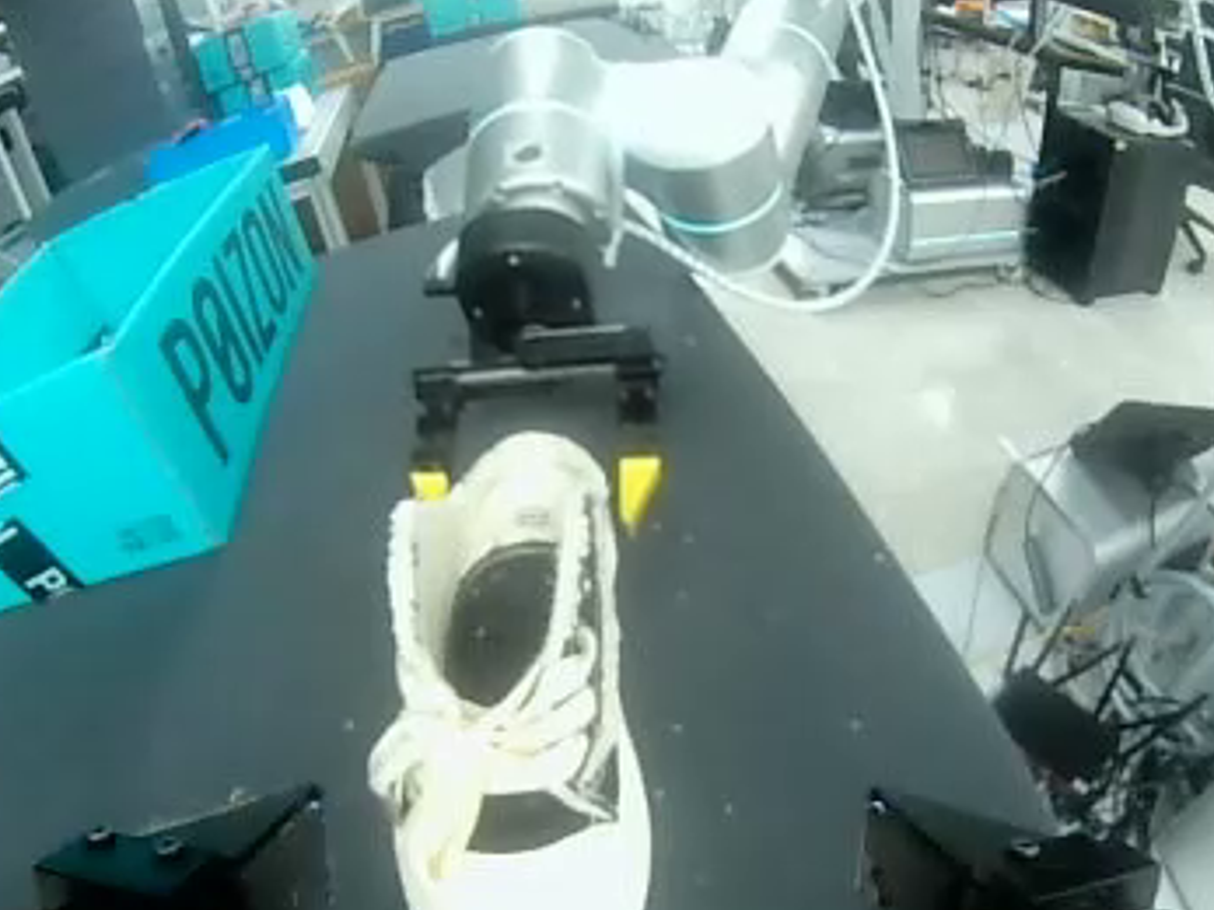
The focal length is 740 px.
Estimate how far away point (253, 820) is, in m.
0.087
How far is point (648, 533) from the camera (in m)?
0.393
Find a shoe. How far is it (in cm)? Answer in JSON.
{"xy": [505, 768], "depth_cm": 23.4}
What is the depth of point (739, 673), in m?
0.329
